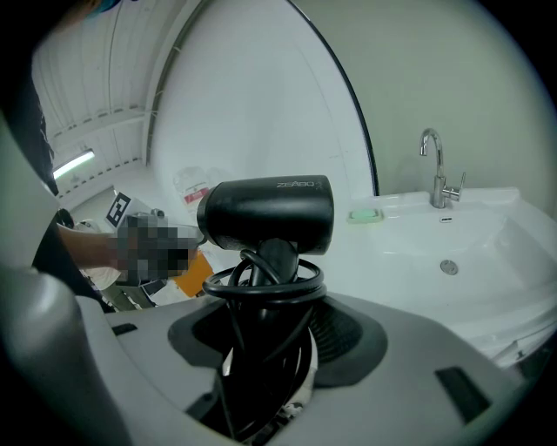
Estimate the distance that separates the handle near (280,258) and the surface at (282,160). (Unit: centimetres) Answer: ~61.4 centimetres.
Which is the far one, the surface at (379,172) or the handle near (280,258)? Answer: The surface at (379,172).
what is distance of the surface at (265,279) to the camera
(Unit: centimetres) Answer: ~9.1 centimetres.
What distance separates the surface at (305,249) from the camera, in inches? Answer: ~4.3 inches.
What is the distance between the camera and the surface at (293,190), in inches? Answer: ~4.3 inches.
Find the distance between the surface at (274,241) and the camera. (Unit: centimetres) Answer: ~10.5 centimetres.
